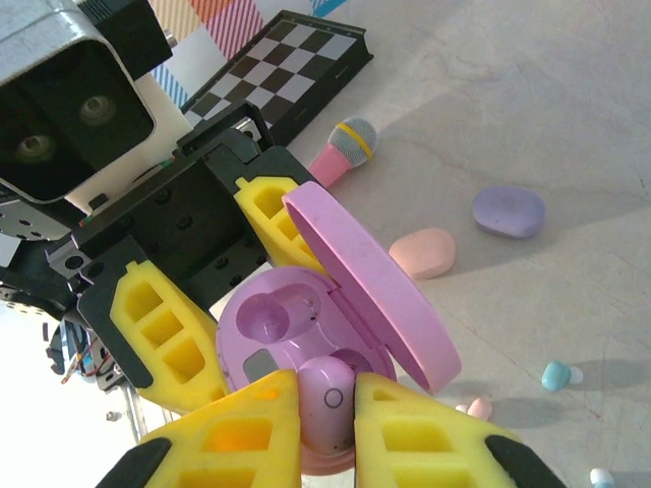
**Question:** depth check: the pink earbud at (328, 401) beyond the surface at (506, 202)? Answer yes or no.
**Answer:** No

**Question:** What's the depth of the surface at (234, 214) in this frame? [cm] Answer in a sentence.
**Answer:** The surface at (234, 214) has a depth from the camera of 16.6 cm.

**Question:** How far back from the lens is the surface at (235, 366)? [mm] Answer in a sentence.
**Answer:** The surface at (235, 366) has a depth from the camera of 109 mm.

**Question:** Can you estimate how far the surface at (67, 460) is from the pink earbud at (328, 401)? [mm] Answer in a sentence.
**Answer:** The estimated distance from the surface at (67, 460) to the pink earbud at (328, 401) is 469 mm.

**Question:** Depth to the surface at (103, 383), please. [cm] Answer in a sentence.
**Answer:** Looking through the camera, the surface at (103, 383) is about 43.3 cm away.

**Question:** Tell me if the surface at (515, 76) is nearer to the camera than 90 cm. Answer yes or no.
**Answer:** Yes

